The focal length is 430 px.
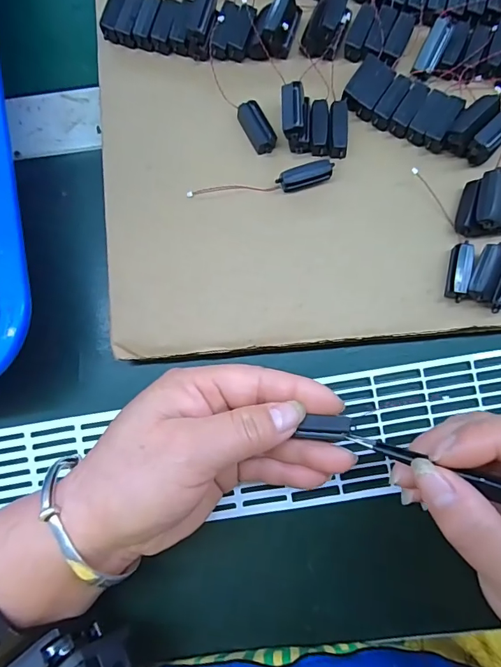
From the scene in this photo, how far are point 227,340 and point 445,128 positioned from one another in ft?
0.53

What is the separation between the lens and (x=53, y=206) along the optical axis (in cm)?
25.9

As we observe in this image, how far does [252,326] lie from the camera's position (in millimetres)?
230

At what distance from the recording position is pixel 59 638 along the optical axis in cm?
18.8

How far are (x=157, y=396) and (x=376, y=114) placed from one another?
0.616 ft

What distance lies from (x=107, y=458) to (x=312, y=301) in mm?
125

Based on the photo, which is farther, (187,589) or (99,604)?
(187,589)

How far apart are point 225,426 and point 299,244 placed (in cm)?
10.8

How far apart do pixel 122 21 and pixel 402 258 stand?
209 mm

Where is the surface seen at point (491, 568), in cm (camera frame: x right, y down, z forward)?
(9.0, 8.8, 16.2)

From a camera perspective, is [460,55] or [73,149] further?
[73,149]

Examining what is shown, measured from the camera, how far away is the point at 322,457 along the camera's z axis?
0.663 feet

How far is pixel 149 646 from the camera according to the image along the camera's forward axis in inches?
8.69

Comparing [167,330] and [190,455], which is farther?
[167,330]

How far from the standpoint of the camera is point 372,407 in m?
0.24

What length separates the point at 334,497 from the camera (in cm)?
23.8

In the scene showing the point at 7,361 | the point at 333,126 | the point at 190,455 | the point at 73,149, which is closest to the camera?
the point at 190,455

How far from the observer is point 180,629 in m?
0.23

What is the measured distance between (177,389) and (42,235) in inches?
5.49

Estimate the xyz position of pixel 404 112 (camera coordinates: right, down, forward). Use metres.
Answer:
(0.083, -0.120, 0.233)

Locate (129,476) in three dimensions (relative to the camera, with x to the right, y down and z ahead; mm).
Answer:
(-48, 57, 172)

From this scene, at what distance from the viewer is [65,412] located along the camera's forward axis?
0.821 ft

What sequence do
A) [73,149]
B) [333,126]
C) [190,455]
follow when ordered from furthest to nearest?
1. [73,149]
2. [333,126]
3. [190,455]
